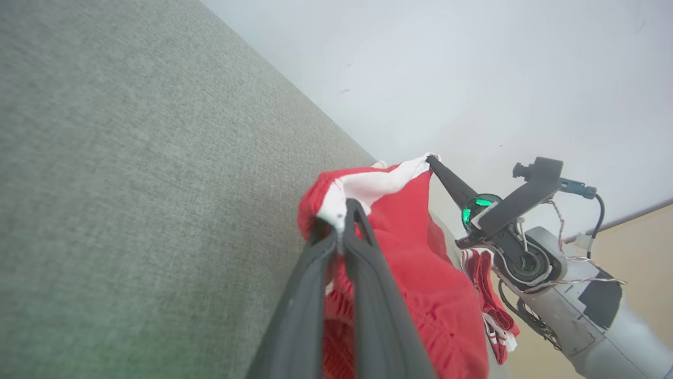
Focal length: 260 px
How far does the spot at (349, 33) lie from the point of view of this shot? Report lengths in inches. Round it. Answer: 15 inches
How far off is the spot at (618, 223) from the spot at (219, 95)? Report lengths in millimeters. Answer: 1546 millimeters
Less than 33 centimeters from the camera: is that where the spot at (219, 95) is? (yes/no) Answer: yes
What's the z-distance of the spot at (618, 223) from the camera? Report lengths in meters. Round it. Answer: 1.02 meters
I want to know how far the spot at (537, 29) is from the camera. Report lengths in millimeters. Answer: 415 millimeters
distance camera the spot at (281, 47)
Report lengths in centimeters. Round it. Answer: 39 centimeters
